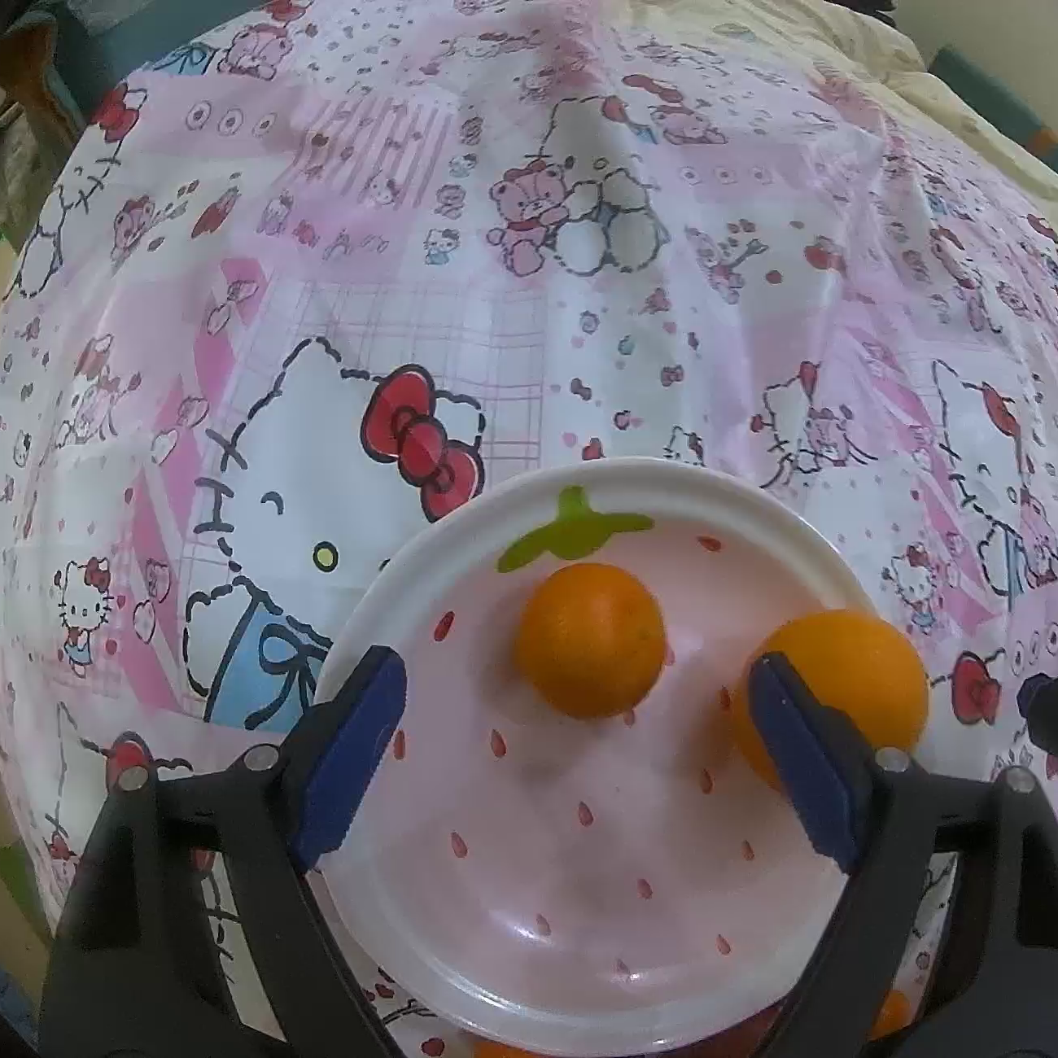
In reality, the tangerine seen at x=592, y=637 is 4.2 cm wide.
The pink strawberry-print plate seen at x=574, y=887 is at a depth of 13.0 cm.
